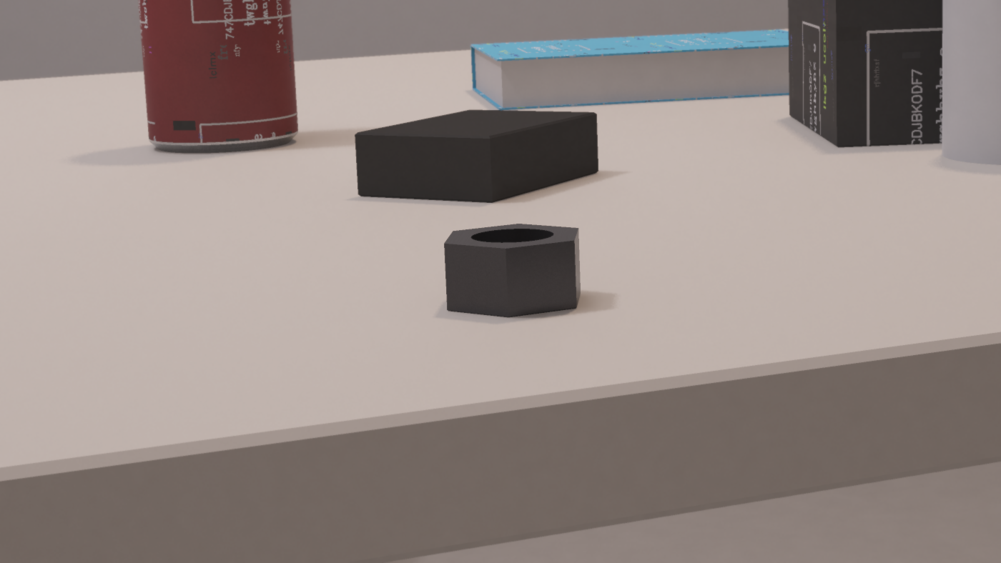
**Question:** Tell me the distance between the box located at 476,155 and the nut located at 513,270.
A. 12.2 cm
B. 19.0 cm
**Answer:** B

**Question:** Which sits in front relative to the camera, the nut located at 513,270 or the book located at 631,69?
A. the book
B. the nut
**Answer:** B

**Question:** In this picture, how far from the camera is the box located at 476,155?
A. 92.5 cm
B. 64.1 cm
**Answer:** B

**Question:** I'd like the distance from the camera to point 959,473.
A. 165.3 cm
B. 310.1 cm
**Answer:** B

